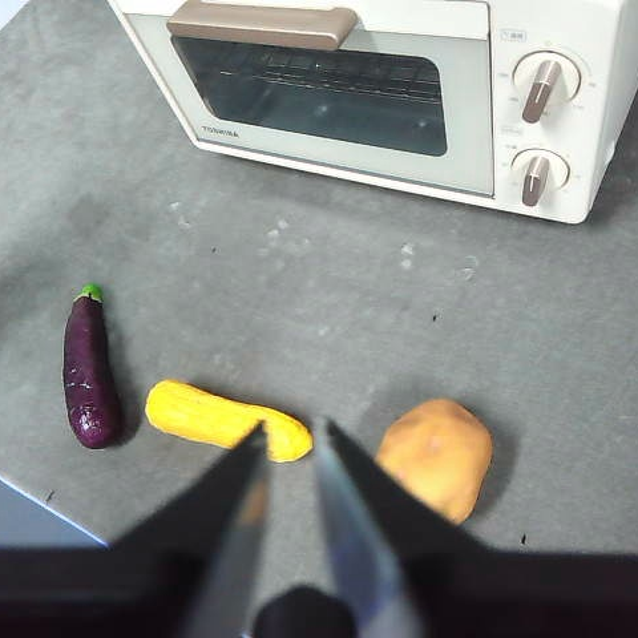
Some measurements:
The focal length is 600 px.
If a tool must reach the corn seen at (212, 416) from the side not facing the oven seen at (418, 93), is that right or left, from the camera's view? left
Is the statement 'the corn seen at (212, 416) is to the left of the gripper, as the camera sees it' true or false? true
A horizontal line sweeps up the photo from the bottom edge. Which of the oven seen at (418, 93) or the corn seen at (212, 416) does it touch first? the corn
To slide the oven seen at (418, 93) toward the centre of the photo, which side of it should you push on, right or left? right
